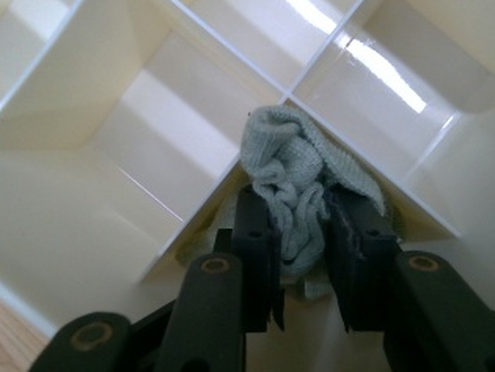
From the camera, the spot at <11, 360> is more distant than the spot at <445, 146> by 0.032 m.
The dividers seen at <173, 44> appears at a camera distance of 0.137 m.
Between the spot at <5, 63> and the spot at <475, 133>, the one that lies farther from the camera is the spot at <5, 63>.
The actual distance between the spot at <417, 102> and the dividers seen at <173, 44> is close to 0.098 m.
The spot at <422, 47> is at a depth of 0.126 m.
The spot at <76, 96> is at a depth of 0.119 m.
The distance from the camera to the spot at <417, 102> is 0.127 m.
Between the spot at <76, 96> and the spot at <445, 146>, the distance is 0.134 m.
